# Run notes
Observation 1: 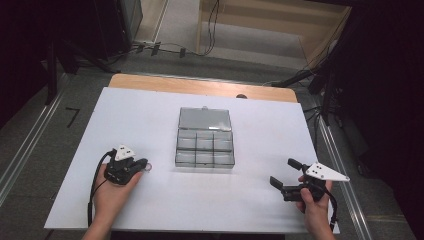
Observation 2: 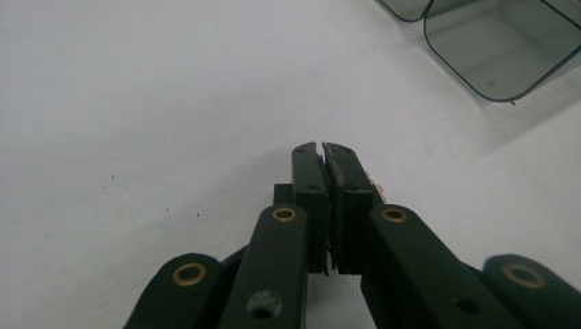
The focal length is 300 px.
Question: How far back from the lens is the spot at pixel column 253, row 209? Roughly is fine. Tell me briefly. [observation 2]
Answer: Roughly 11 cm from the viewpoint.

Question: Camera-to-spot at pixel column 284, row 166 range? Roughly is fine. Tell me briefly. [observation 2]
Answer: Looks like 12 cm.

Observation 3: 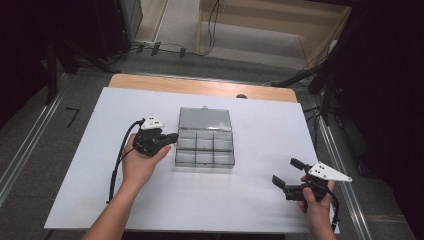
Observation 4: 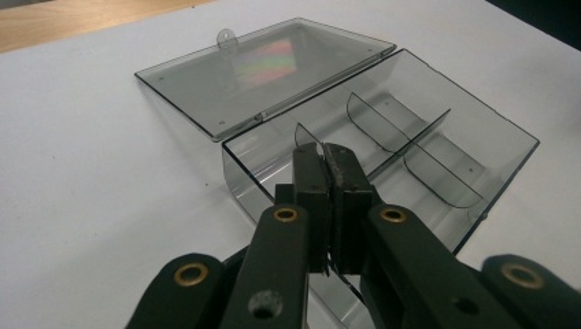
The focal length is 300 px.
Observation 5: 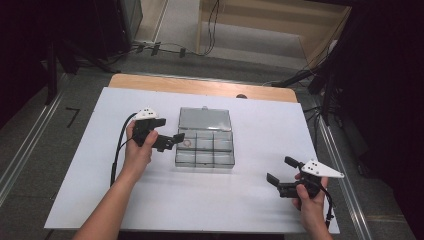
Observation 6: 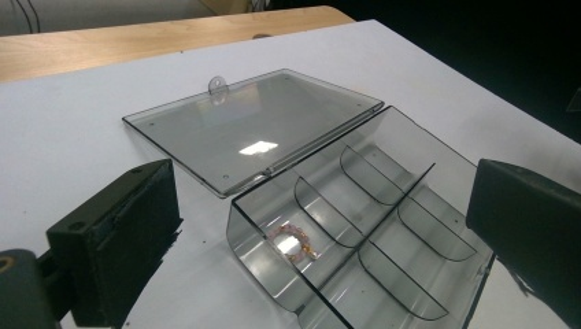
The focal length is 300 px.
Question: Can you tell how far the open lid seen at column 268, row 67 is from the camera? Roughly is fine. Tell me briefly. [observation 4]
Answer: Somewhere near 28 cm.

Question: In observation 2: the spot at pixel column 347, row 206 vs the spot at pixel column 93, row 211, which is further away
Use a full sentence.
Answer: The farther one is the spot at pixel column 93, row 211.

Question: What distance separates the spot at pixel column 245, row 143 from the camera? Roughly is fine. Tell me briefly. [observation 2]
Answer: The depth is 12 cm.

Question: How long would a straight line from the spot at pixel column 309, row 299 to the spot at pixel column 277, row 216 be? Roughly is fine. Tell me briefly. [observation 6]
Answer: Estimated: 7 cm.

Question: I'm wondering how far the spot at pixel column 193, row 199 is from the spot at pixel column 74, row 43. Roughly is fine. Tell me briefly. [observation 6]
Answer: About 24 cm apart.

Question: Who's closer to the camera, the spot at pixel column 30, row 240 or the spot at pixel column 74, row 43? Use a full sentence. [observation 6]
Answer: The spot at pixel column 30, row 240 is the nearer one.

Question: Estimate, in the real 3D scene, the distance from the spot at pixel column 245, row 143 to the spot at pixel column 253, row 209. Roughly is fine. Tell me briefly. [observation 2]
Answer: 3 cm or so.

